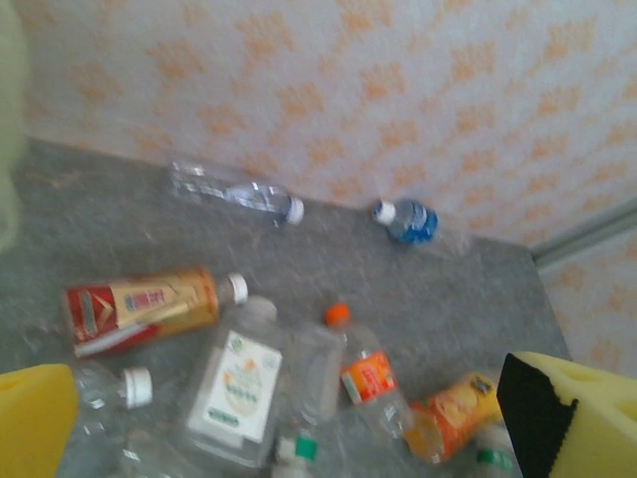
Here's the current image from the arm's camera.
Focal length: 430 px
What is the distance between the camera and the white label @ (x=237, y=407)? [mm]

That's 402 millimeters.

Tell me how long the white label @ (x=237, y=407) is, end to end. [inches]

close to 3.4 inches

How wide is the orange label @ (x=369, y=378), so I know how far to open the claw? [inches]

2.2 inches, roughly.

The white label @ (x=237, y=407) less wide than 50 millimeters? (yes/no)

no

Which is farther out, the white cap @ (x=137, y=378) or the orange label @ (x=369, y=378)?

I think the orange label.

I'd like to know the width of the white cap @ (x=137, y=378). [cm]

I'd estimate 2.3 centimeters.

